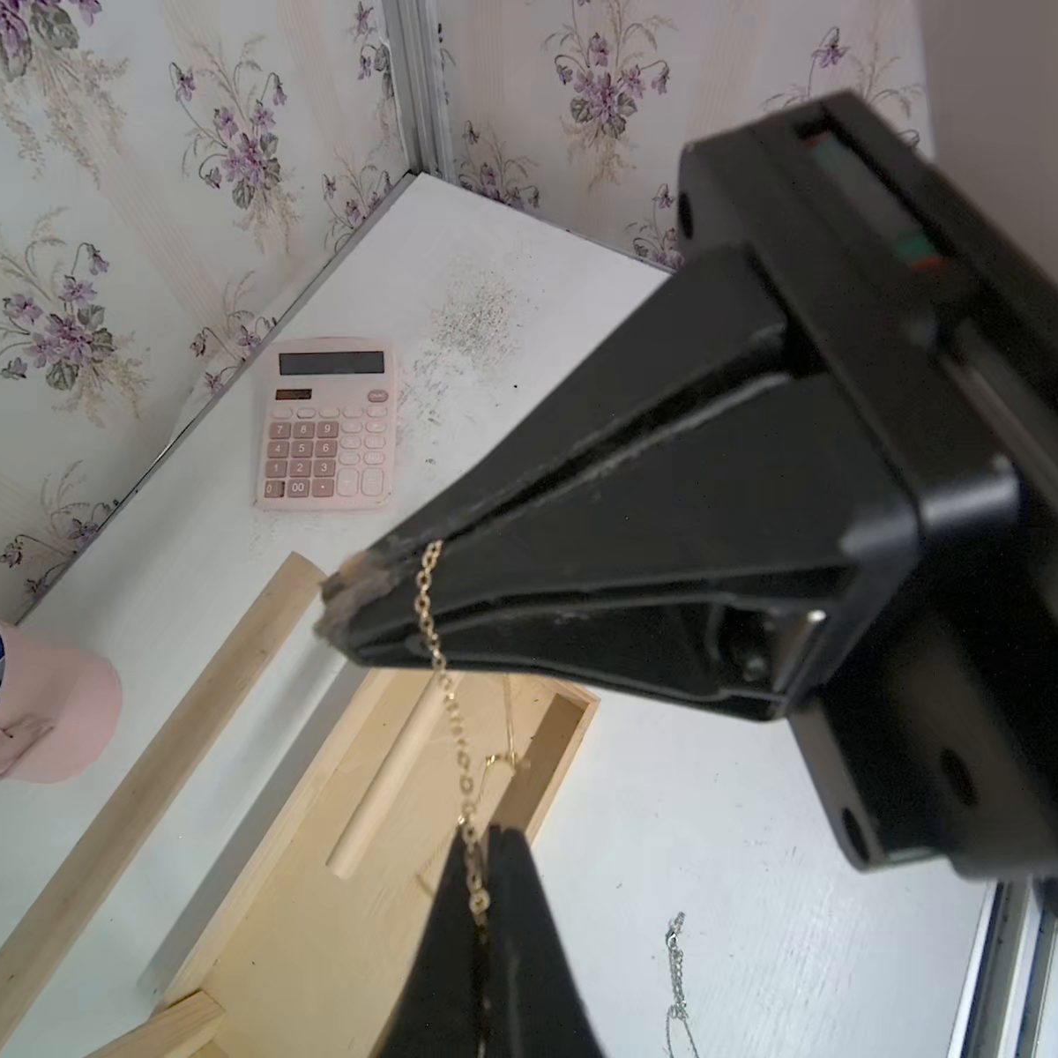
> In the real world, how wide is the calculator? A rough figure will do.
Looks like 118 mm.
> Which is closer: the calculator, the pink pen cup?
The pink pen cup, by the look of it.
